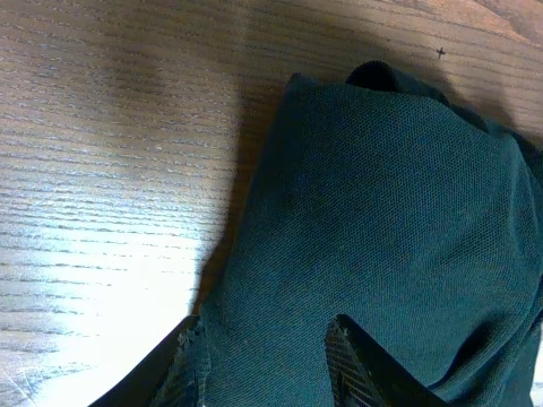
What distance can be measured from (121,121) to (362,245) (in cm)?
11.2

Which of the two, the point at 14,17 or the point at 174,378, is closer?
the point at 174,378

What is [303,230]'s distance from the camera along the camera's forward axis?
145 millimetres

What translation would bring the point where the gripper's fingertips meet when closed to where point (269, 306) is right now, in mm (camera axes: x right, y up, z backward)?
(1, -9, -57)

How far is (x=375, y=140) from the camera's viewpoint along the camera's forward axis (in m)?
0.140

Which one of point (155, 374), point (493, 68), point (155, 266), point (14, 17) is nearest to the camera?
point (155, 374)

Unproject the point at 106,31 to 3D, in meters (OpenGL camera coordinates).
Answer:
(-0.066, 0.069, -0.146)

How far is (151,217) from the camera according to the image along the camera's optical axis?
16.7cm

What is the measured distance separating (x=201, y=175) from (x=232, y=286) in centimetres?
5.3

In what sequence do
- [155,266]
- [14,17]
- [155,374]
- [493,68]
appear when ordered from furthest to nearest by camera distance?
1. [493,68]
2. [155,266]
3. [14,17]
4. [155,374]

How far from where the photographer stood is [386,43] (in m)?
0.185

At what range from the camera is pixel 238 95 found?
0.168 metres

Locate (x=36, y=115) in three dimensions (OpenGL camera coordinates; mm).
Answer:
(-93, 35, -145)

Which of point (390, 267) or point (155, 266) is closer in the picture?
point (390, 267)

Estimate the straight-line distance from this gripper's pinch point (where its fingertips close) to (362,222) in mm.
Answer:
67

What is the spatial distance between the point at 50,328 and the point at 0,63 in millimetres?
112

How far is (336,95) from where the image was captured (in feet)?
0.461

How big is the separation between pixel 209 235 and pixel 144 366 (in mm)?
113

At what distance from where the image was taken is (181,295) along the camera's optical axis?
0.180 m

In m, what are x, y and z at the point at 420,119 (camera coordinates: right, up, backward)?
(0.058, 0.033, -0.142)

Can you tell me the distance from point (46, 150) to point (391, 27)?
6.69 inches

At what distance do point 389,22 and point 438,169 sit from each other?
8.6cm

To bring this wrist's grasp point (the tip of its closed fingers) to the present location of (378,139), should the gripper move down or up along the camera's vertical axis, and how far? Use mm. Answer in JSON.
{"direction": "up", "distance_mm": 58}

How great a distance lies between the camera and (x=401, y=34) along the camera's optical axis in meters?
0.186

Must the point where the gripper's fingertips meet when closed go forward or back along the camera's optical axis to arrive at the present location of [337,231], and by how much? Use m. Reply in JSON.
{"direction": "forward", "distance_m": 0.049}

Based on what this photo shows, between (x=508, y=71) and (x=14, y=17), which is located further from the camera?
(x=508, y=71)

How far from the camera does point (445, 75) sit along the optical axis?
20.0 centimetres
